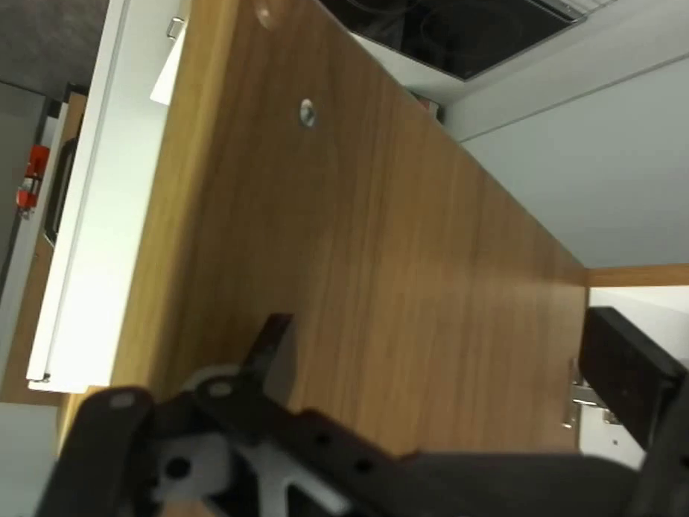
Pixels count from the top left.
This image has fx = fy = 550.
For pixel (127, 454) and pixel (409, 81), whose distance to the camera is larger? Answer in a sentence. Pixel (409, 81) is farther.
Could you estimate how far pixel (206, 436) is from the camera? Answer in a sentence. Pixel (206, 436) sits about 0.1 m away.
Would you say pixel (33, 48) sits under 7 m away from the camera? Write 1 for yes and 0 for no. 1
What's the camera's distance to pixel (87, 246)? Answer in a sentence. Pixel (87, 246) sits about 1.5 m away.
Calculate the distance from pixel (91, 191) to pixel (409, 81). Tell me briefly. Somewhere around 0.9 m.
Which is closer to the camera if you compare pixel (91, 191) and pixel (331, 500)? Answer in a sentence. The nearer one is pixel (331, 500).
